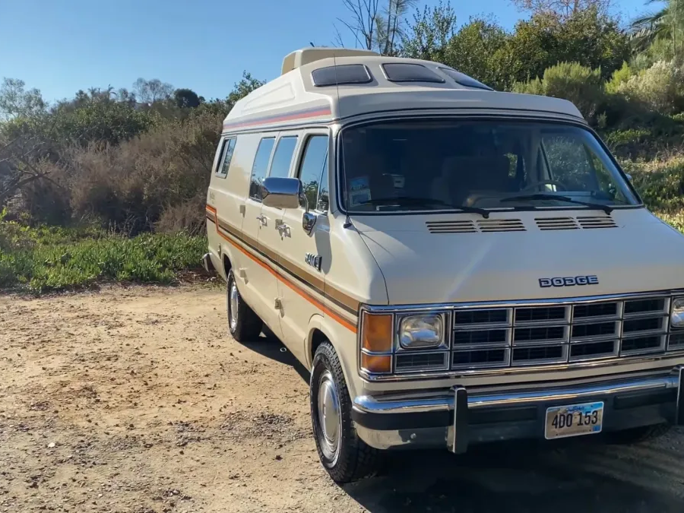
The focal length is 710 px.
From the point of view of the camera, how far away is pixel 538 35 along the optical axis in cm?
2203

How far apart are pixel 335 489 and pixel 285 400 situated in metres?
1.55

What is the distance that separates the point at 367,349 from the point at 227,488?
1460mm

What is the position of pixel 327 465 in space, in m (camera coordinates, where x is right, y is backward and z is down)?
(-0.09, -4.36, 1.28)

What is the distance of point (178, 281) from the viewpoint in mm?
10445

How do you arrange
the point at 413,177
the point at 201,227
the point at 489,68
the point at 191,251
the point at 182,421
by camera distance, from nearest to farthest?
the point at 413,177, the point at 182,421, the point at 191,251, the point at 201,227, the point at 489,68

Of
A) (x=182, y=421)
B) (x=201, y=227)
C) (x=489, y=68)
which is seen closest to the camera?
(x=182, y=421)

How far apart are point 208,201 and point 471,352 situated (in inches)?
215

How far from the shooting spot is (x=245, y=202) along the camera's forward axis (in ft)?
21.2

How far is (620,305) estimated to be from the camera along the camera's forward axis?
3.79 metres

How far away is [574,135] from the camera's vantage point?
195 inches

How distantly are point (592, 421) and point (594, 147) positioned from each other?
6.77ft

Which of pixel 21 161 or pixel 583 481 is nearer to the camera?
pixel 583 481

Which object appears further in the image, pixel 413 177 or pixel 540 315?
pixel 413 177

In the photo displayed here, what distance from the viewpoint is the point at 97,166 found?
15.9 meters

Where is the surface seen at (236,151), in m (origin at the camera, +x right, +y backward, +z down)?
(-1.07, -7.27, -1.06)

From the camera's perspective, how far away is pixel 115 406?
571 centimetres

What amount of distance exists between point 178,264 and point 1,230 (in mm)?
3743

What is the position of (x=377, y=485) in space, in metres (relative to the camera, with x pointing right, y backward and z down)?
(0.22, -4.34, 1.39)

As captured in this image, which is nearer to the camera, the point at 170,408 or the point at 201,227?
the point at 170,408

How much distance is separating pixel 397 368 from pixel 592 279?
3.73 feet

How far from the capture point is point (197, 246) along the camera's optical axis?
11757 millimetres

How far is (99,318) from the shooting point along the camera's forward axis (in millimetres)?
8393
